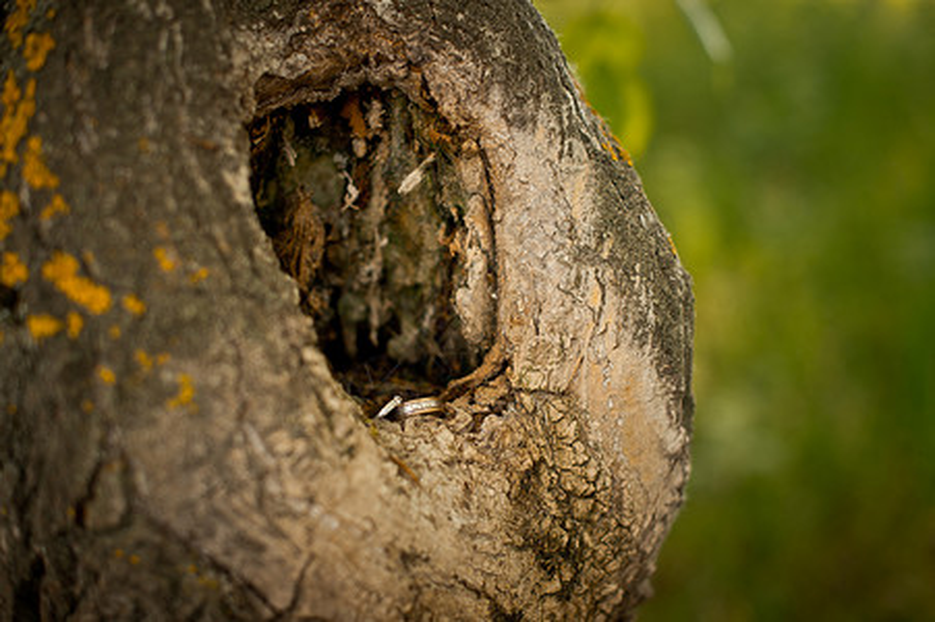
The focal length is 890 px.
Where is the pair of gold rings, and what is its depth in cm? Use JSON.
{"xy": [411, 407], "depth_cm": 41.3}
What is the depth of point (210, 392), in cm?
32.0
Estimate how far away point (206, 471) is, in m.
0.32
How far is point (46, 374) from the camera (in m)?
0.32
